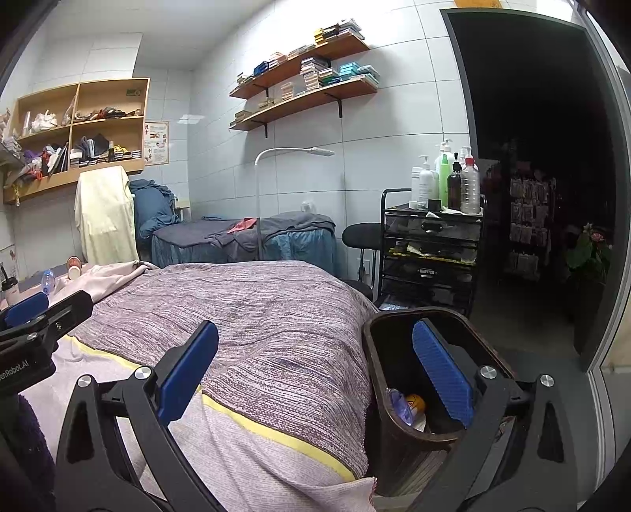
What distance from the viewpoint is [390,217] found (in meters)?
0.776

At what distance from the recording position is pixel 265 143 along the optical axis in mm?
1737

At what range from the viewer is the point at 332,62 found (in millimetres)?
1201

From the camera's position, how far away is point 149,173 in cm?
232.2

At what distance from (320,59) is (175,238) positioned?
5.105 feet

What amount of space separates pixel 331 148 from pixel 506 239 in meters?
2.254

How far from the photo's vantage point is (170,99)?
90.28 inches

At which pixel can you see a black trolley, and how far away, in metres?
(430,251), 0.718 metres

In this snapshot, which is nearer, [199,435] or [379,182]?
[199,435]

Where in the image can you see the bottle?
(46,281)

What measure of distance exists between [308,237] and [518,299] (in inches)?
81.35

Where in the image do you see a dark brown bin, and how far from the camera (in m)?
(387, 353), 0.466 m

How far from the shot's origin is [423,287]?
0.765m

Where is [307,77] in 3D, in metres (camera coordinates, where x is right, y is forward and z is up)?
(-0.053, 1.154, 1.046)

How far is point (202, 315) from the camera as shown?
1.333 feet

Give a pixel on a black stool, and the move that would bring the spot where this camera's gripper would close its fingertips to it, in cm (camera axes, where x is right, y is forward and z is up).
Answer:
(361, 236), offset (21.6, 105.1, 13.0)

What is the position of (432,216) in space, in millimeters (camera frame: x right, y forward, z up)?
(352, 672, 117)

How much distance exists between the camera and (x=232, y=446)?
0.129m

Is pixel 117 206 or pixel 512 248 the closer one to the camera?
pixel 117 206

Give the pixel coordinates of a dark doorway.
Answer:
(532, 177)

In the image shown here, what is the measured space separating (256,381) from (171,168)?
10.427 ft

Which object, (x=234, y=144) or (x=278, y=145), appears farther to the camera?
(x=234, y=144)
